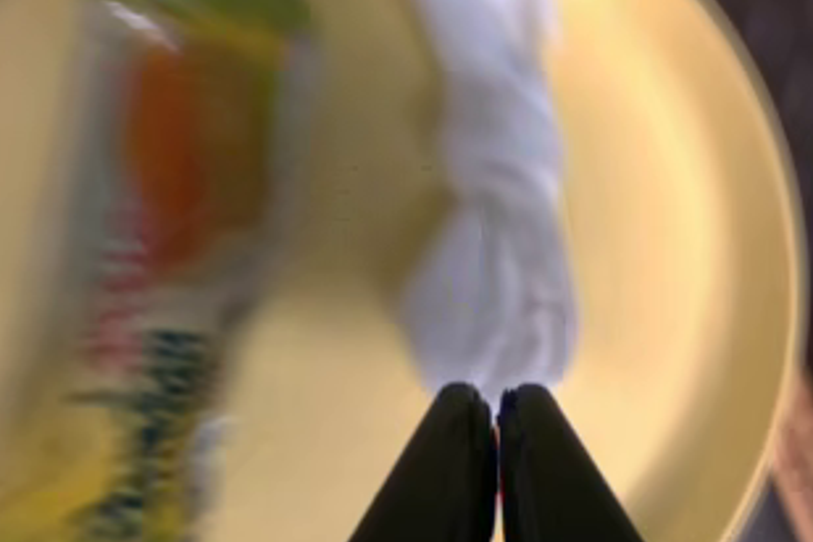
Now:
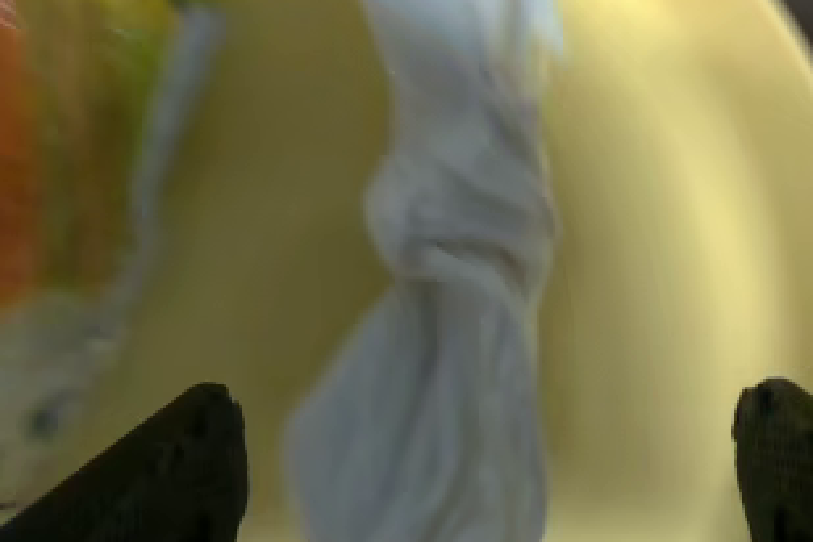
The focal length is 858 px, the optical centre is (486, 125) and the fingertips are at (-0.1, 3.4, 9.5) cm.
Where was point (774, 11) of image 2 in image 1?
out of view
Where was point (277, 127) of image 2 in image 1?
[362, 112]
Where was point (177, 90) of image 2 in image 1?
[292, 93]
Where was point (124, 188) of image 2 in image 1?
[267, 160]
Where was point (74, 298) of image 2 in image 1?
[246, 235]
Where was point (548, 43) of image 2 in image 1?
[552, 37]
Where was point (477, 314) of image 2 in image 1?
[512, 215]
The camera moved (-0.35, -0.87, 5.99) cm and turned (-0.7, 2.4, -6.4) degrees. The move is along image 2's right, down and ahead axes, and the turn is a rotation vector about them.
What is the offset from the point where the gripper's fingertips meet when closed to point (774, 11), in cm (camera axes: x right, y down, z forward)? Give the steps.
Match in image 1: out of view, so can't triangulate
Depth ≈ 12.4 cm
Right of the camera = (x - centre x) · depth / focal length = (774 - 486) · 12.4 / 858 = 4.2 cm
Down from the camera = (y - centre y) · depth / focal length = (11 - 125) · 12.4 / 858 = -1.6 cm
Offset = (right, down, depth) - fingertips = (4.2, -1.6, 12.4) - (-0.1, 3.4, 9.5) = (4.3, -5.0, 2.9) cm
Would the fingertips close on that exact spot? no
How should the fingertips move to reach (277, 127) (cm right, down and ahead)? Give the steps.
Match in image 1: (362, 112)
Lens distortion: small
With the camera's turn undone = (362, 112) rotated by (0.7, -2.4, 6.4) degrees = (328, 86)
Shift in x = 328 - 277 = 51 px
Pixels from centre = 328 - 486 = -158 px
Depth = (focal length · move right - pixels from centre · move ahead) / shift = (858 · (-0.35) - (-158) · 5.99) / 51 = (-300.3 - (-946.42)) / 51 = 646.12 / 51 = 12.7 cm
Right of the camera = (x - centre x) · depth / focal length = (277 - 486) · 12.7 / 858 = -3.1 cm
Down from the camera = (y - centre y) · depth / focal length = (127 - 125) · 12.7 / 858 = 0.0 cm
Offset = (right, down, depth) - fingertips = (-3.1, 0.0, 12.7) - (-0.1, 3.4, 9.5) = (-3.0, -3.4, 3.2) cm
Would the fingertips close on that exact spot? no
